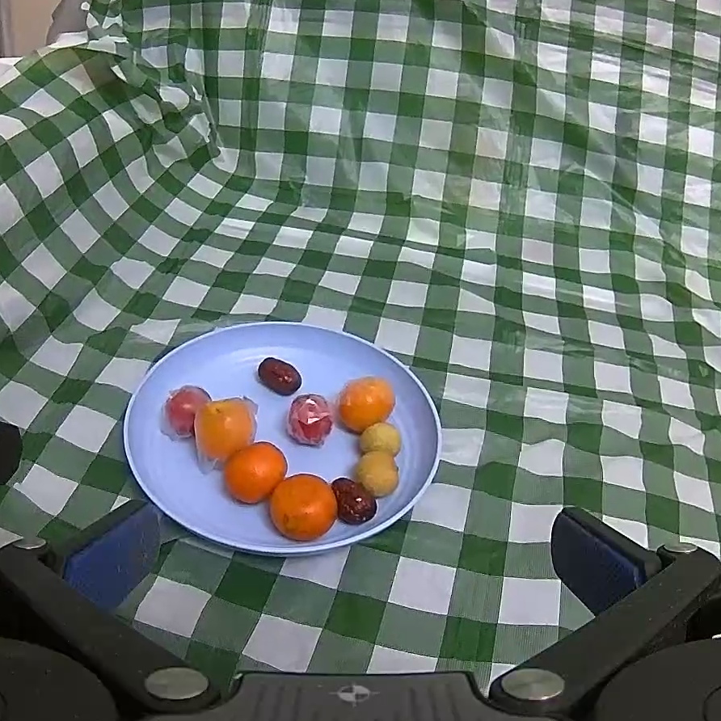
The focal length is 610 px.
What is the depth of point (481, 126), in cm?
61.5
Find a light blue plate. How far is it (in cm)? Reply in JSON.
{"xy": [220, 360], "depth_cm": 43.4}
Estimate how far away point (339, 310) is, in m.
0.514
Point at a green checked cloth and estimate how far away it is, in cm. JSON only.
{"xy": [668, 203], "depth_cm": 59.0}
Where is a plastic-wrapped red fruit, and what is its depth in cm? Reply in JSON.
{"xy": [309, 422], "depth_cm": 37.6}
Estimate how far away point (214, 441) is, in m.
0.354
